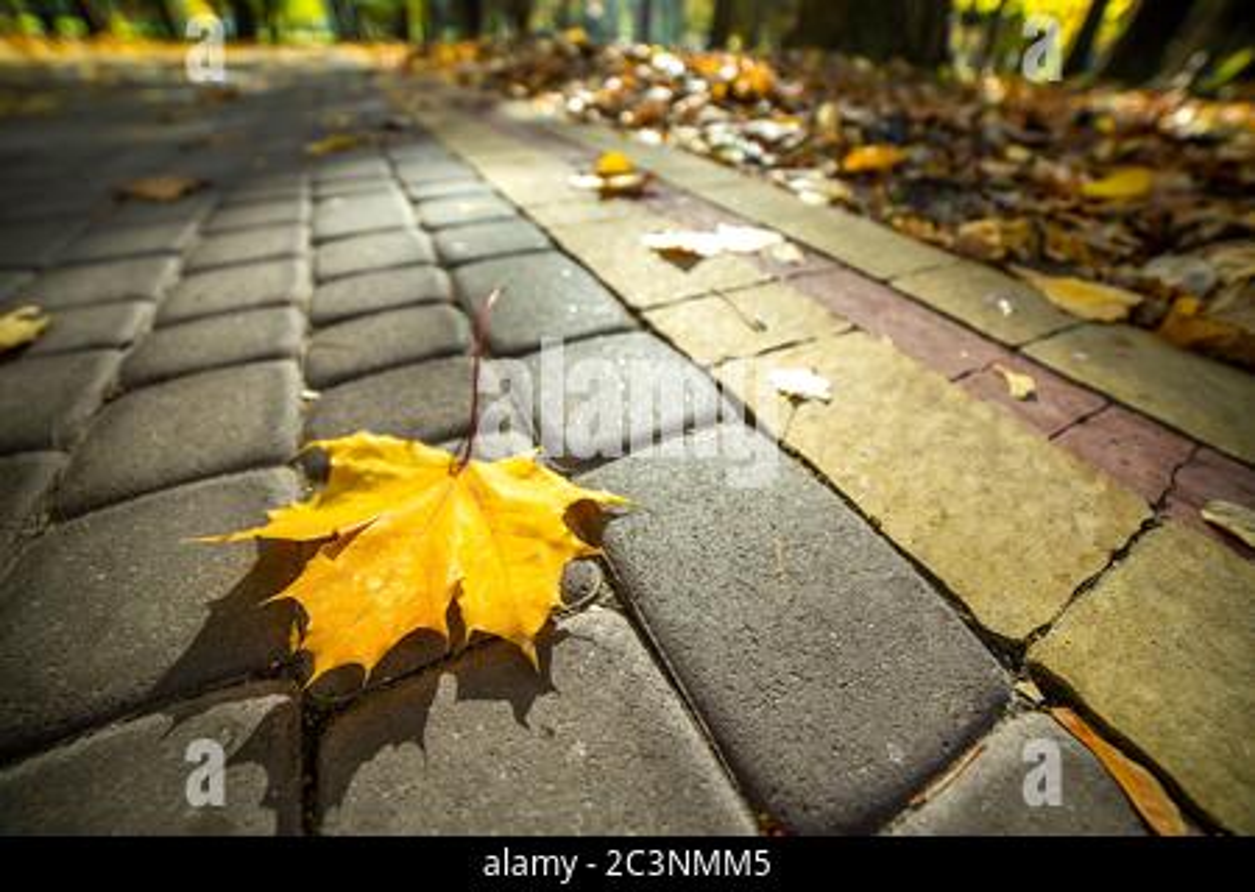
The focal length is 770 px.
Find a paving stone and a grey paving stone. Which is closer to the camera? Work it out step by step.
Paving stone: pixel (952, 480), depth ~ 29.4 cm
Grey paving stone: pixel (531, 742), depth ~ 21.0 cm
Depths: 21.0 < 29.4
Closer: grey paving stone
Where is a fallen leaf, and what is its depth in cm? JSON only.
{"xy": [425, 547], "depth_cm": 23.9}
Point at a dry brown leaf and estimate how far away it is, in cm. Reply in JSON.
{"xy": [1128, 776], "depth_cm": 20.3}
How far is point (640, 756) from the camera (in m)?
0.208
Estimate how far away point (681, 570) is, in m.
0.256
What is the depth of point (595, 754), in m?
0.208
